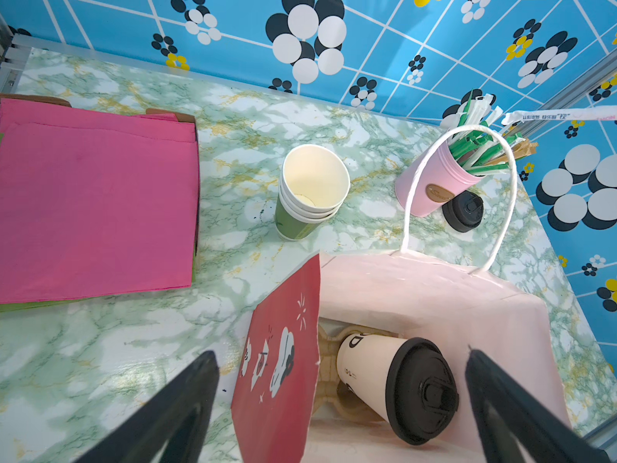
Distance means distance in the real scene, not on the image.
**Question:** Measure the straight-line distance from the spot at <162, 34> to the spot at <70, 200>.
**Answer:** 33.3 cm or so.

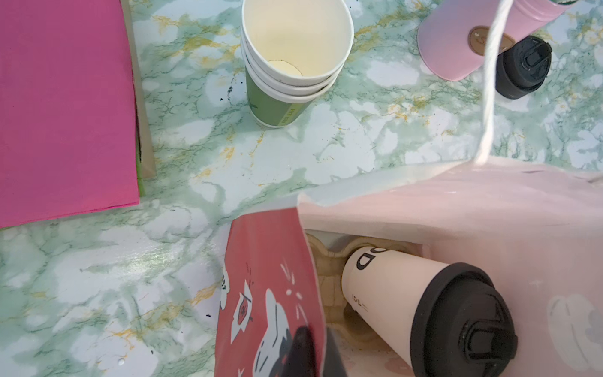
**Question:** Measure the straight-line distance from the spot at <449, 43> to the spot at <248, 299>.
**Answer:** 40.5 cm or so.

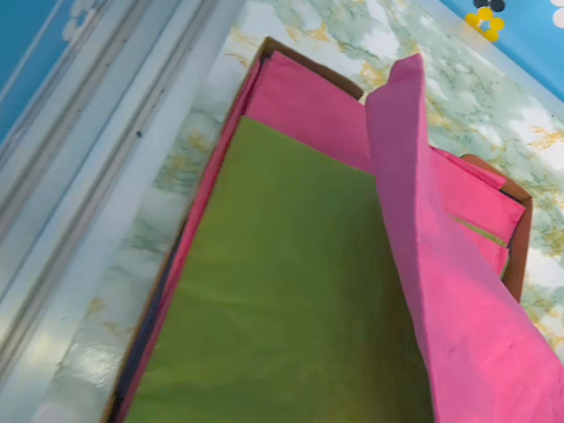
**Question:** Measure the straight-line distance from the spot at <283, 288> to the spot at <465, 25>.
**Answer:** 31.9 cm or so.

